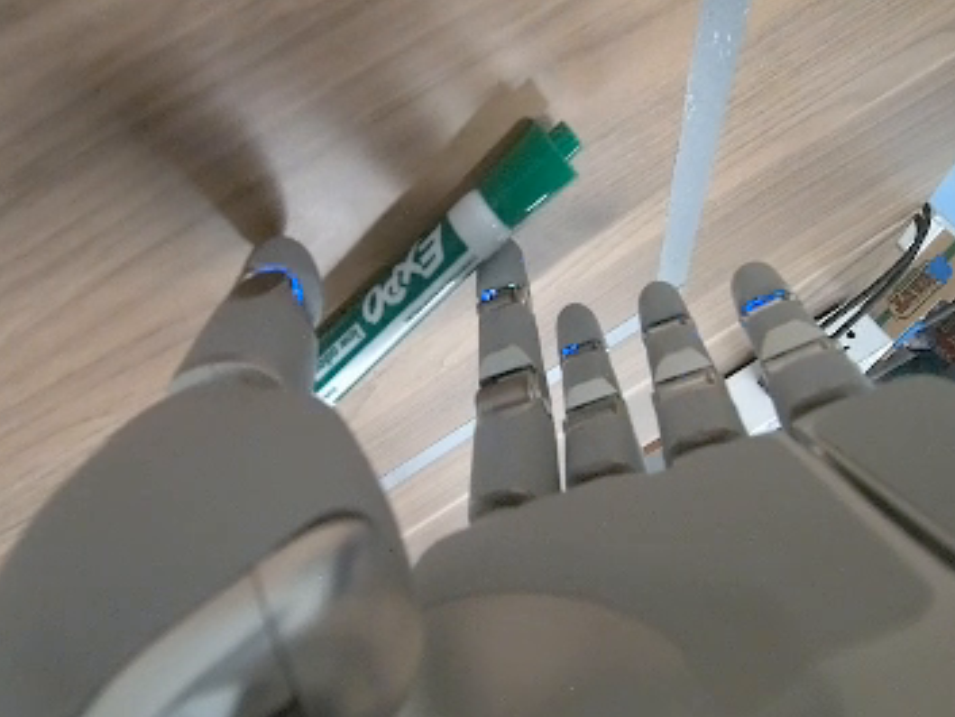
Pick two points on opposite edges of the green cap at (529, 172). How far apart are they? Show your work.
Real size ≈ 3.1 cm
Endpoints: (492, 211), (572, 130)
Size in the image = sqrt((572 - 492)^2 + (211 - 130)^2) = 114 px
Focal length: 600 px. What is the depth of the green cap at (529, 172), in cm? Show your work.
Depth = focal length * real size / size in the image = 600 * 3.1 / 114 = 16.3 cm
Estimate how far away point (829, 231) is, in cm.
35.4
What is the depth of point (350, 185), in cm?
15.1
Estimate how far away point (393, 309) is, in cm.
17.3
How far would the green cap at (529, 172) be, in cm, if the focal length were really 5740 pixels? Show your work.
Depth = focal length * real size / size in the image = 5740 * 3.1 / 114 = 156.1 cm
